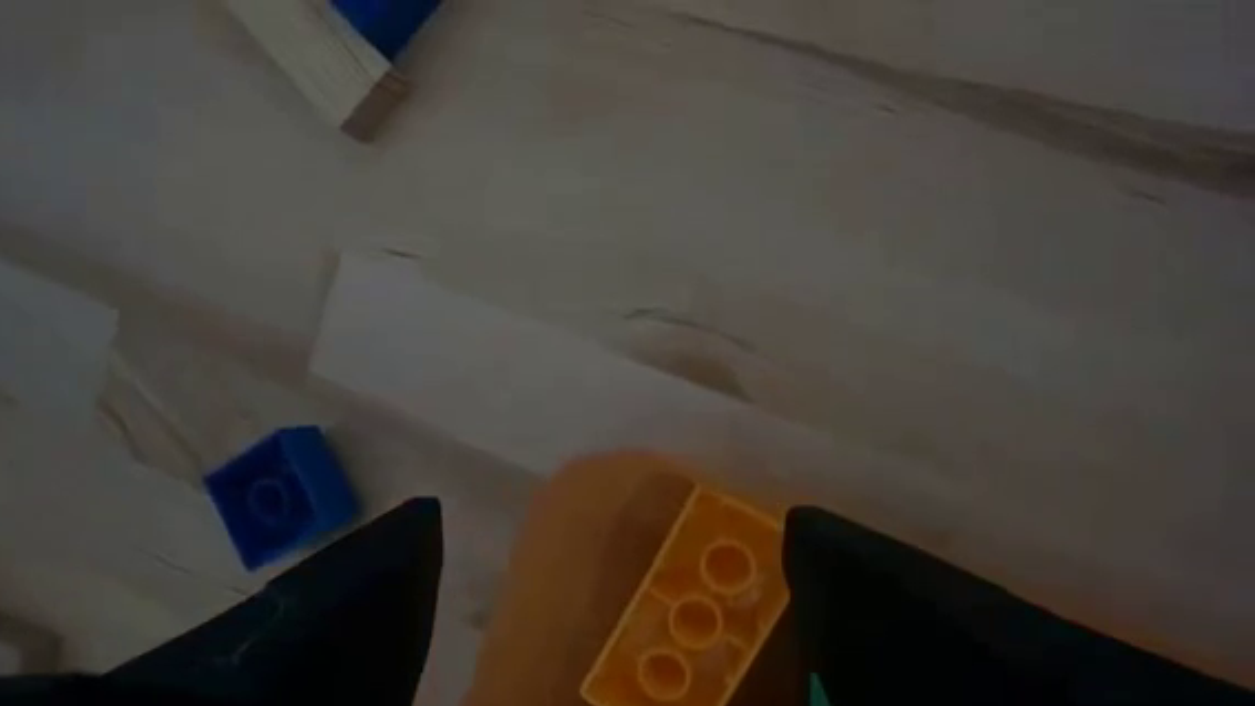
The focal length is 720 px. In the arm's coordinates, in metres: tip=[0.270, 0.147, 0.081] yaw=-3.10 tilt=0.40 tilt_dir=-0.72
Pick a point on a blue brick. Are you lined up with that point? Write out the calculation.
Blue brick: pixel (284, 496)
Spot straight below the gripper: (690, 442)
Gap right in the image ≈ -0.116 m
Gap up in the image ≈ -0.018 m
Image right, in the arm's axes = (cos(yaw), sin(yaw)) = (cos(-3.10), sin(-3.10)) = (-0.999, -0.042)
Image up, in the arm's axes = (-sin(yaw), cos(yaw)) = (0.042, -0.999)
Move = gap right × image right + gap up × image up = -0.116 × (-0.999, -0.042) + (-0.018) × (0.042, -0.999) = (0.115, 0.023) m
New position = tip + move = (0.270, 0.147) + (0.115, 0.023) = (0.385, 0.170) m
Length of the move = √(0.115² + 0.023²) = 0.117 m
Lined up (within 0.02 m)? 0.117 ≥ 0.02, so no
